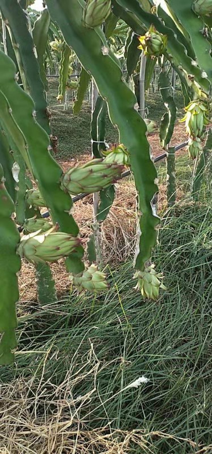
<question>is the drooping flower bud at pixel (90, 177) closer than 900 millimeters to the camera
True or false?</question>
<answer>False</answer>
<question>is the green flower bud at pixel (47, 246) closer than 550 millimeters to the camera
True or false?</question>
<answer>False</answer>
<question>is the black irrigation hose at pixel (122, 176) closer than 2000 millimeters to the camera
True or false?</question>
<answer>False</answer>
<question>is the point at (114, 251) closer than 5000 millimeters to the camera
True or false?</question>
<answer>True</answer>
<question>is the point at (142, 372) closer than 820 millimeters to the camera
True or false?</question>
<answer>False</answer>
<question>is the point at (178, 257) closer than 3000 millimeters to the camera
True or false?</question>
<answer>True</answer>
